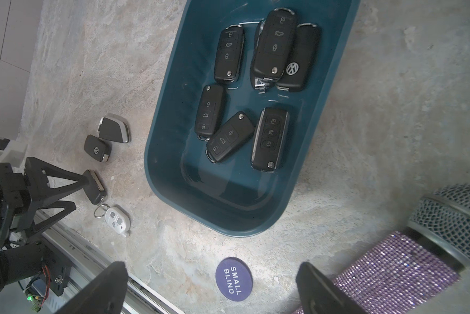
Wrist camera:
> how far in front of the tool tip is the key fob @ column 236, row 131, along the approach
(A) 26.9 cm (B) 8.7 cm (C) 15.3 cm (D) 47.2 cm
(C)
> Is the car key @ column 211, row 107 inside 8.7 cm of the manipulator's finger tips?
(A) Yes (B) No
(B)
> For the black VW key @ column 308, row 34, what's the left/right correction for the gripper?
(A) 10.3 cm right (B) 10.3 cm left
(A)
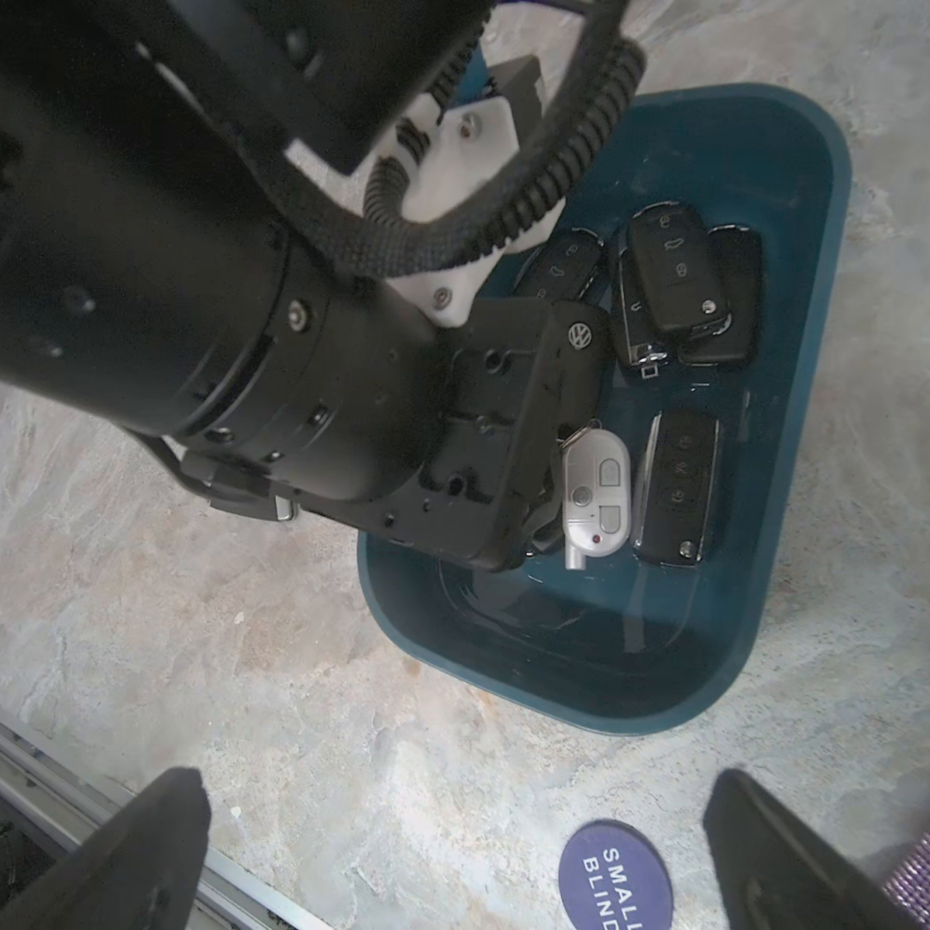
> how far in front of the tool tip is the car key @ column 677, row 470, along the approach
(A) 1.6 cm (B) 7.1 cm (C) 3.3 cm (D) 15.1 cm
(D)
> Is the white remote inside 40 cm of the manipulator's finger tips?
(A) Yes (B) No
(A)
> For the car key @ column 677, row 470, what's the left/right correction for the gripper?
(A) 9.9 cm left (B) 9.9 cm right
(B)
